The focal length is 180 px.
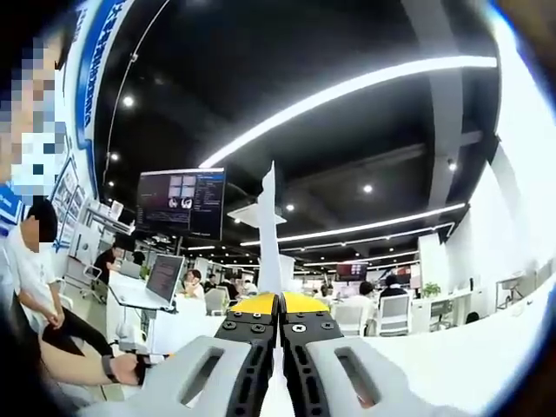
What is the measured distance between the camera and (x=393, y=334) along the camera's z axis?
62.63 inches

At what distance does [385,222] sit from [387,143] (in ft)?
7.144

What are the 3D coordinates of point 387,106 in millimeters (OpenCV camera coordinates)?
(1335, -1276, 1664)

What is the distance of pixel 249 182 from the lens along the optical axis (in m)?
3.485

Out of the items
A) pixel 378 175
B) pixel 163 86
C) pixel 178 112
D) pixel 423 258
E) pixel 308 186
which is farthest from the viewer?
pixel 423 258

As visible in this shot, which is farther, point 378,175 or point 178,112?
point 378,175

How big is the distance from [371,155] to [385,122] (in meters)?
0.627

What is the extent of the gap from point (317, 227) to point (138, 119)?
4.764 metres

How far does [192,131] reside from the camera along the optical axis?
235.3 centimetres

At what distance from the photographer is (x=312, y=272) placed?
5.809 m

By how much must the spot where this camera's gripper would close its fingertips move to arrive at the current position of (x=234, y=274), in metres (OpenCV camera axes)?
(-1.164, 1.614, 4.356)

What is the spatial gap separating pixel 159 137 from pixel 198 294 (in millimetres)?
2575

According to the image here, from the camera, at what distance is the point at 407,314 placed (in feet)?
5.423

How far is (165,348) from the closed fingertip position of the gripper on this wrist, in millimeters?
413

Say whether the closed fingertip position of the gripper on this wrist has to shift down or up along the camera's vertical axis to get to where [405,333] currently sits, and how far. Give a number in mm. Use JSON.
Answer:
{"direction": "down", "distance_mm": 1517}

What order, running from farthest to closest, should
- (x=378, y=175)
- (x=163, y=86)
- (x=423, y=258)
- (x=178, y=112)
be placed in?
1. (x=423, y=258)
2. (x=378, y=175)
3. (x=178, y=112)
4. (x=163, y=86)

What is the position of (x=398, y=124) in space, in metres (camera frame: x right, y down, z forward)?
(1.592, -1.148, 1.844)

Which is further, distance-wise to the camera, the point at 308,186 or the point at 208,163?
the point at 308,186

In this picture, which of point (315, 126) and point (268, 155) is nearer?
point (315, 126)

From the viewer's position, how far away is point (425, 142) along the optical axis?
1928mm

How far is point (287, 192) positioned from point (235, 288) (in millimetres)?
2645

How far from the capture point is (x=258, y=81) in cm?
168.4

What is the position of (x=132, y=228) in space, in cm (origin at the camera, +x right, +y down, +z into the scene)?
(-364.7, 42.5, 349.6)

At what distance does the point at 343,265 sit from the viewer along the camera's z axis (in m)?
2.963

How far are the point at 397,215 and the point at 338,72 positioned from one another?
366.6cm

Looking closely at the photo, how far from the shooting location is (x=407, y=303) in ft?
5.638

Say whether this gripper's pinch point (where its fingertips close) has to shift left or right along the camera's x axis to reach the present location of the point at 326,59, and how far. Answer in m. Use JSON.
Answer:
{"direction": "right", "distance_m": 0.483}
